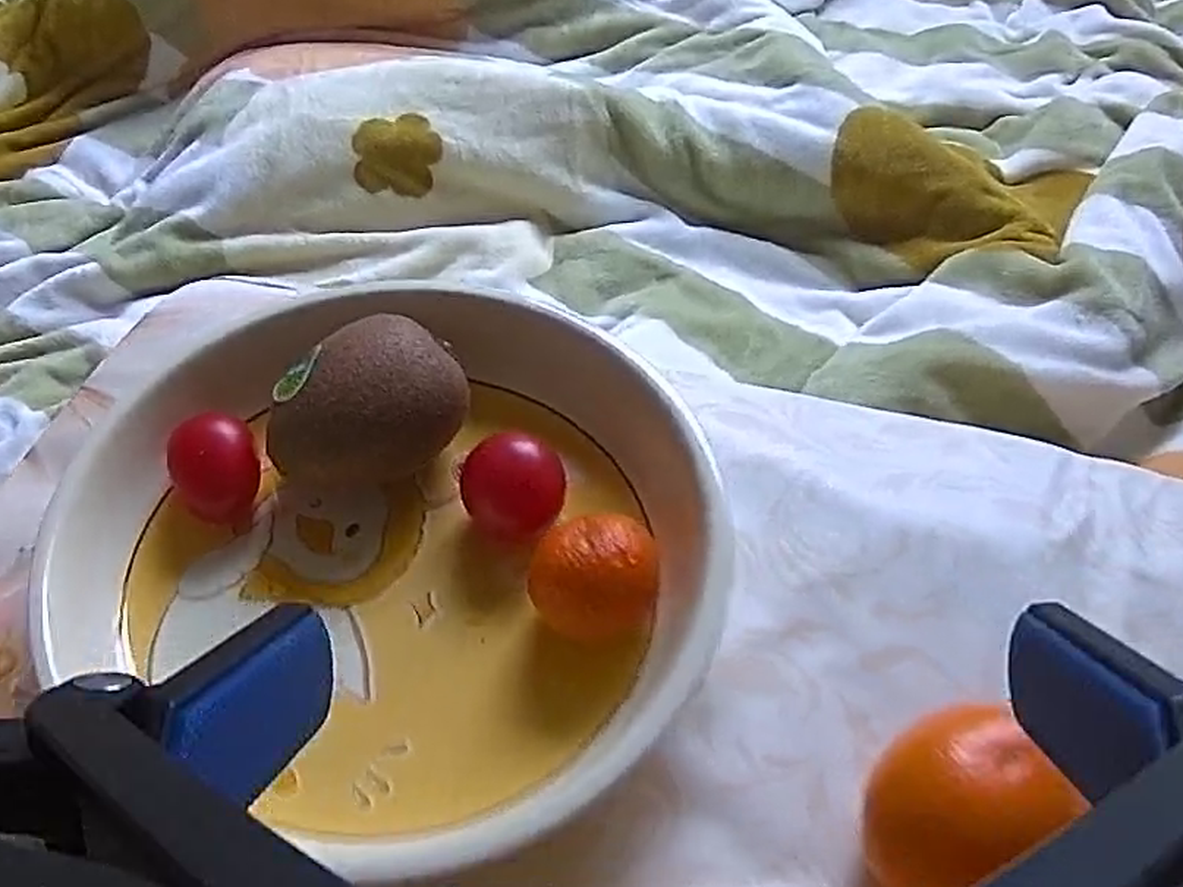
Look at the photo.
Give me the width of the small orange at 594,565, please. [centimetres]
Roughly 3.3 cm
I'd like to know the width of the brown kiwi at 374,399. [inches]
Roughly 2.4 in
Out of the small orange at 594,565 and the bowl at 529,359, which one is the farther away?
The bowl
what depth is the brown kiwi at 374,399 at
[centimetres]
Roughly 29.5 cm
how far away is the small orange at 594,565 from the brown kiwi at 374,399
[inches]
Roughly 3.1 in
